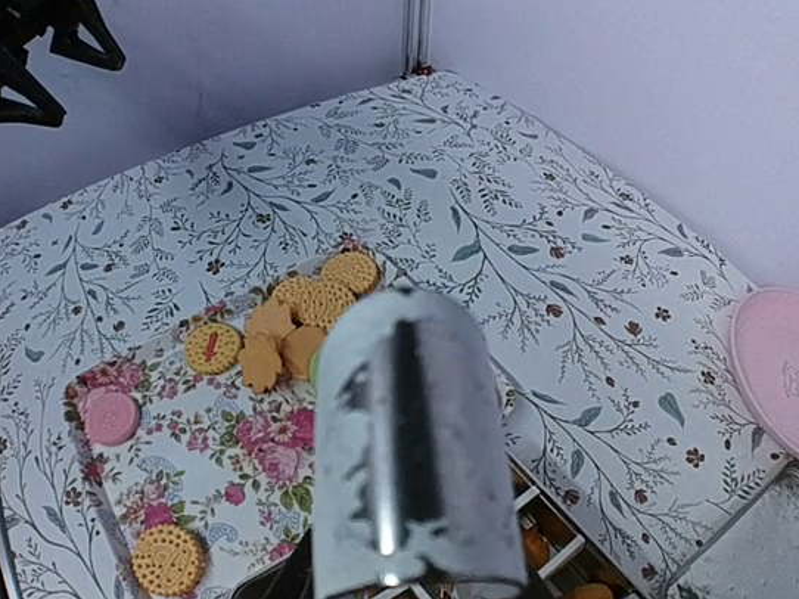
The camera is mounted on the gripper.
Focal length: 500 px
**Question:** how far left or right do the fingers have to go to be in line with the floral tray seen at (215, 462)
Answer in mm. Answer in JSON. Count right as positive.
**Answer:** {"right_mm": -126}

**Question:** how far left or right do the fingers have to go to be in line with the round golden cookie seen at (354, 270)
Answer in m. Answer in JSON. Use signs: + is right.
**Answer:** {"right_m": -0.038}

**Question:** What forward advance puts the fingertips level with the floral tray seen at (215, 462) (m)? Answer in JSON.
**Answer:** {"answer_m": 0.173}

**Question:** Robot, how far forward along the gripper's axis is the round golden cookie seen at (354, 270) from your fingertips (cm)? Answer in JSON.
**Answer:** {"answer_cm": 32.7}

